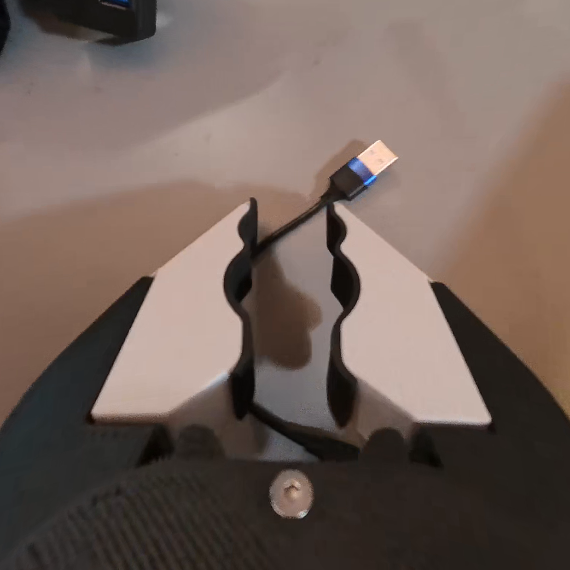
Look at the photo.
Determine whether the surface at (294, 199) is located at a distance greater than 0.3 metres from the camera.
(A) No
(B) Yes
(A) No
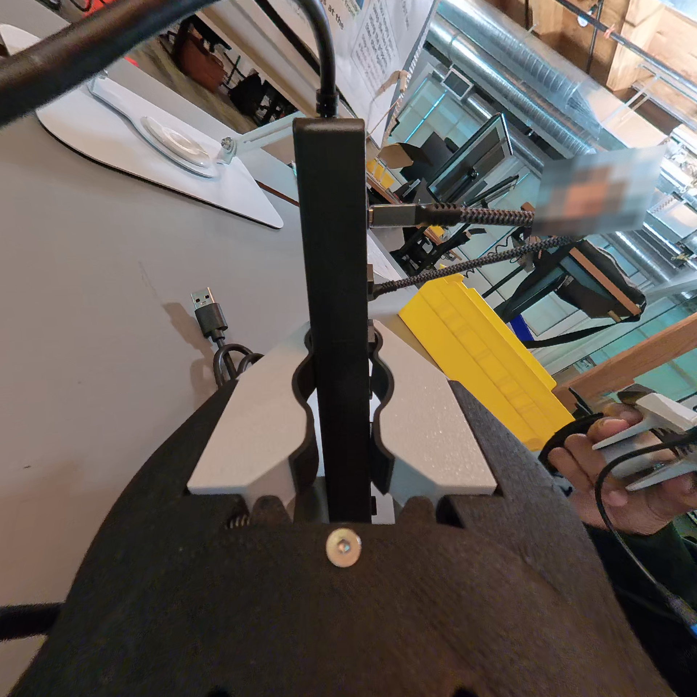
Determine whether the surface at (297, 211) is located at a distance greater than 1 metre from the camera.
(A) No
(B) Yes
(A) No
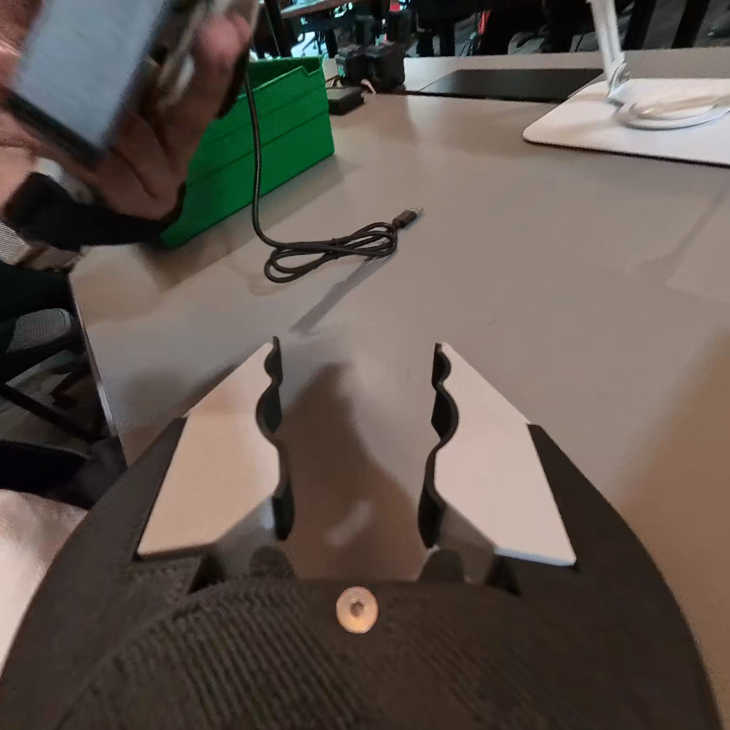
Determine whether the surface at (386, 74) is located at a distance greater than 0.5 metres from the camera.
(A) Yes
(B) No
(A) Yes
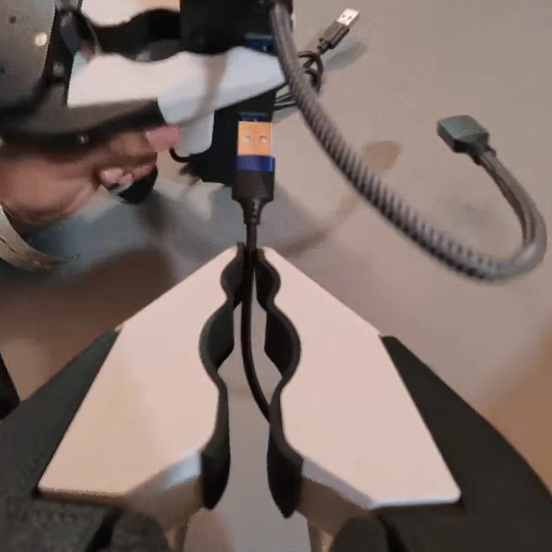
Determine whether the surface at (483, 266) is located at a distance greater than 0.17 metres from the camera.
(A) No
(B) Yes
(A) No
